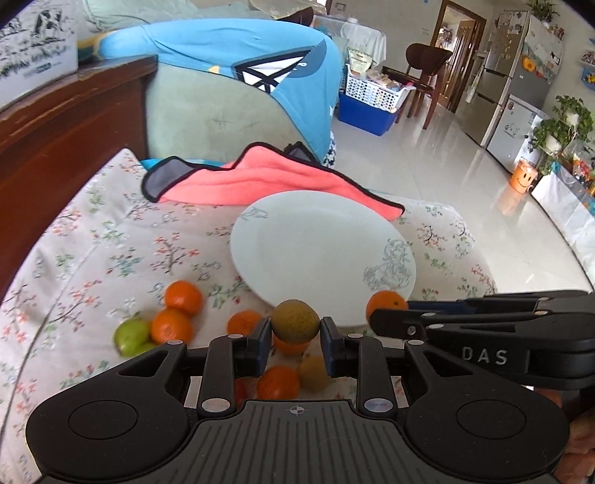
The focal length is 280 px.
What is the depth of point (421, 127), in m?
2.170
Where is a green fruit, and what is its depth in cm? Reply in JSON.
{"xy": [133, 333], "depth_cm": 17.9}
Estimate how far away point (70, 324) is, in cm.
18.8
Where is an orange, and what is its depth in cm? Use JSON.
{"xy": [182, 296], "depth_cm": 21.1}
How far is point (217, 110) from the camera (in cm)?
38.0
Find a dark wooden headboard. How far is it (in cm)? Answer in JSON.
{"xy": [77, 140], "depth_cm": 23.5}
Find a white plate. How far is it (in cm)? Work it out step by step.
Position in the image: (321, 249)
Endpoints: (232, 228), (414, 284)
Apparent size = sqrt((414 - 232)**2 + (284 - 228)**2) = 190 px
Real size ~ 20.4 cm
Distance = focal length * real size / apparent size = 280 * 20.4 / 190 = 30.1 cm
